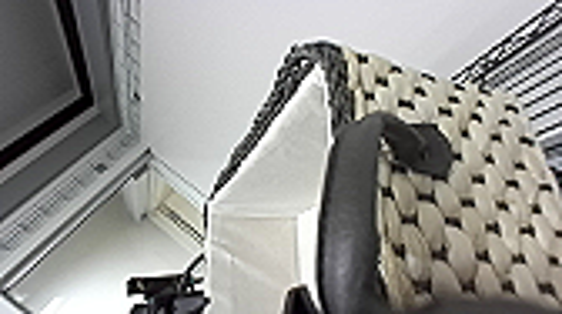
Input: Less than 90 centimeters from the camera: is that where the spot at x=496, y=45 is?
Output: Yep.
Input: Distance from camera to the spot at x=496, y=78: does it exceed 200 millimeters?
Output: Yep.
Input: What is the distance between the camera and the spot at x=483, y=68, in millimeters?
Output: Around 521 millimeters.
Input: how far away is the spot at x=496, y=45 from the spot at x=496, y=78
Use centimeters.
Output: Around 6.3 centimeters.
